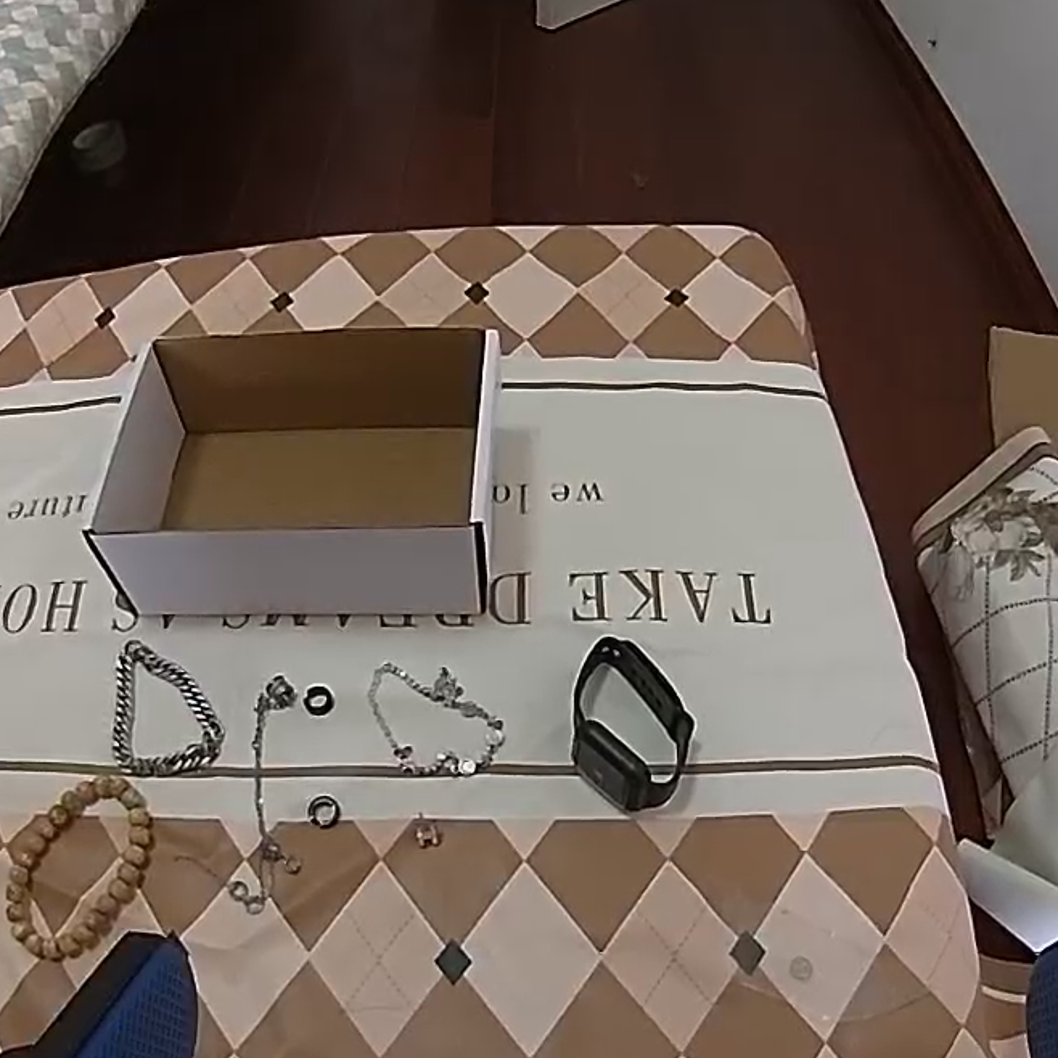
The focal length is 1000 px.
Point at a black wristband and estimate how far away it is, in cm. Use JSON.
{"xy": [605, 758], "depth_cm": 40.4}
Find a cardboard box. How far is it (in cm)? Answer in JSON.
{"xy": [301, 475], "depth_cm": 49.5}
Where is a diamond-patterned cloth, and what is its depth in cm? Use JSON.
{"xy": [524, 1049], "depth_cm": 37.3}
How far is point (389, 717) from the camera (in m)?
0.436
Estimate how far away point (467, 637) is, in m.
0.457
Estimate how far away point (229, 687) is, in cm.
43.6
